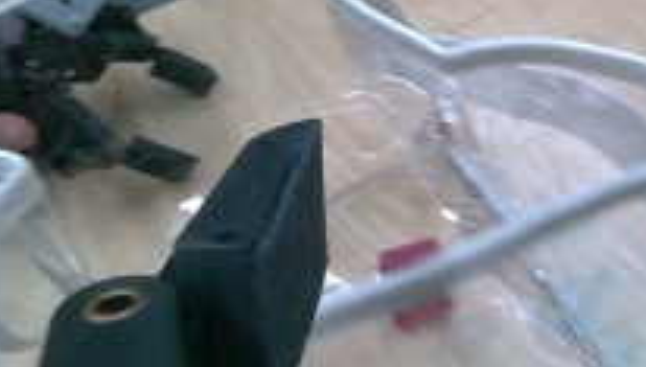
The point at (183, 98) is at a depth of 18.9 in.
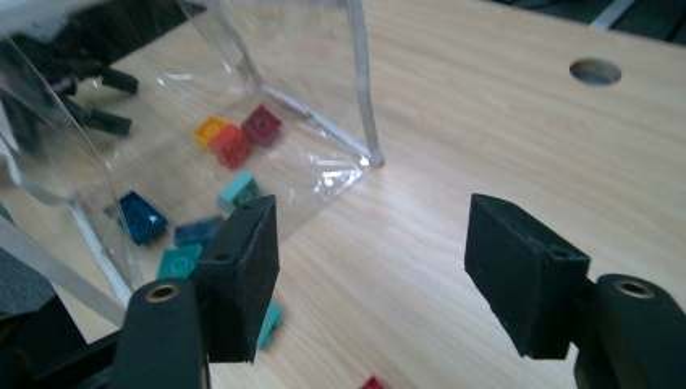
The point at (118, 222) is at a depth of 13.0 in.
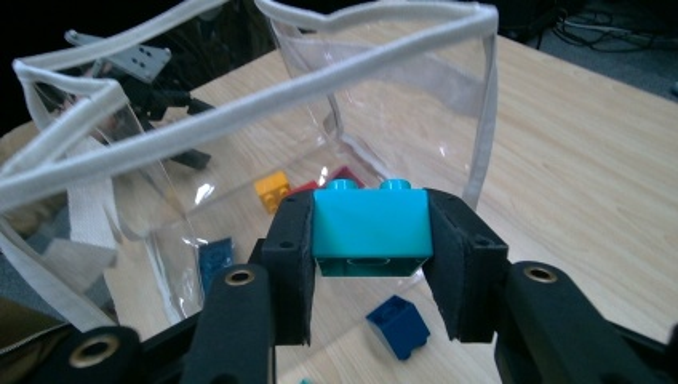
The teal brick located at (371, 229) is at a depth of 3.6 in.
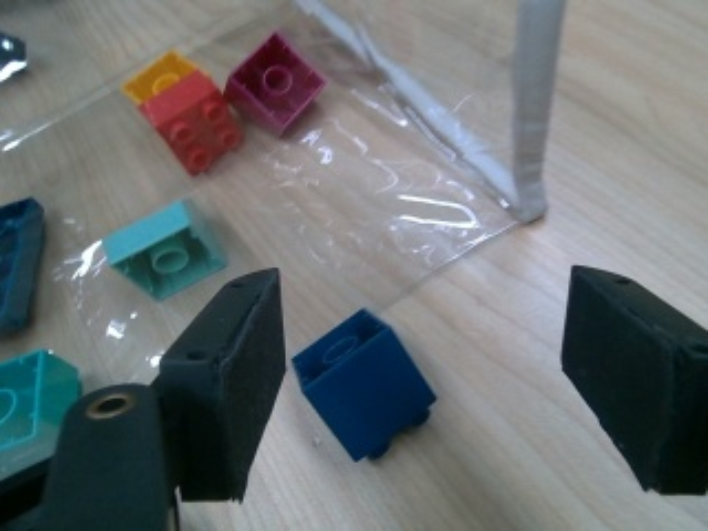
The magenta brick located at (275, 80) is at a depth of 8.6 in.
